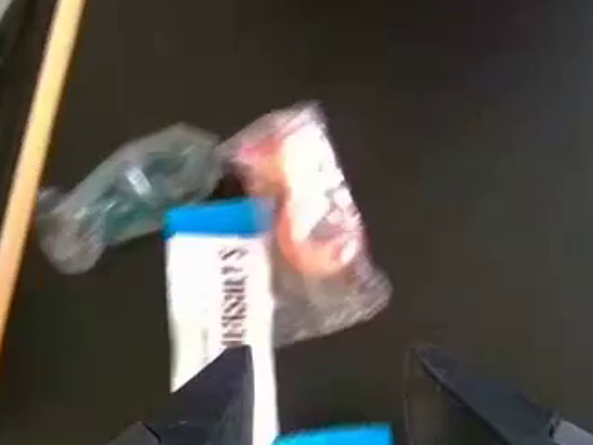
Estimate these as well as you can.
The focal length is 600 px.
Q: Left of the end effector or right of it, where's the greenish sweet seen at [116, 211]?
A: left
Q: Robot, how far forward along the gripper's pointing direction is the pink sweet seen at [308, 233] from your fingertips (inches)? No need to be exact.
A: approx. 3 inches
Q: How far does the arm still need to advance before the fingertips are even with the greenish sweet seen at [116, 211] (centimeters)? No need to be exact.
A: approx. 9 centimeters
